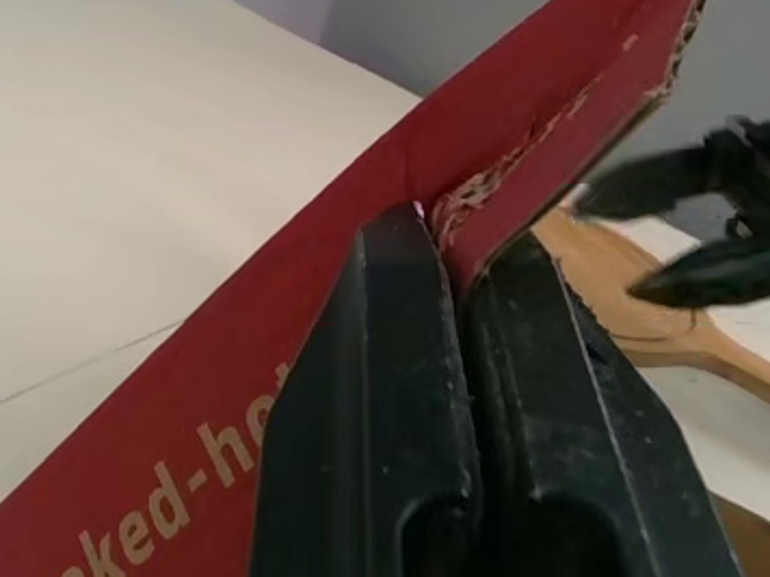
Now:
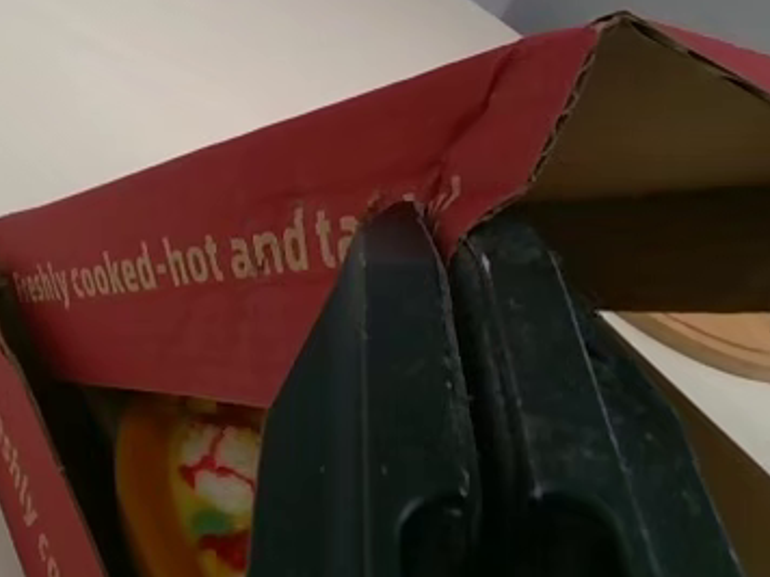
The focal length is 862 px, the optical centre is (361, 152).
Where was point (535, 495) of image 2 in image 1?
on the gripper
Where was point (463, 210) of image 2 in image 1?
on the gripper
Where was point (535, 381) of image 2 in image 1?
on the gripper
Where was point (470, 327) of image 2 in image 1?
on the gripper
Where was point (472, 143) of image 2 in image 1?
on the gripper
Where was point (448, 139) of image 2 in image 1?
on the gripper
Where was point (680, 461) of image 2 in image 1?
on the gripper
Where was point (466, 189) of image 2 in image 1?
on the gripper
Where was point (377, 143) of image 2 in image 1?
on the gripper
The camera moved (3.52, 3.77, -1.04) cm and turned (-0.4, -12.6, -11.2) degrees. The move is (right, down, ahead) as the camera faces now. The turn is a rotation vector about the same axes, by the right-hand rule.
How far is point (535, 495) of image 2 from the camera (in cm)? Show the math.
Same point in image 1: it moves with the camera, so can't triangulate
Depth ≈ 5.7 cm
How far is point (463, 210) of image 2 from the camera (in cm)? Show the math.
Same point in image 1: it moves with the camera, so can't triangulate
Depth ≈ 8.4 cm
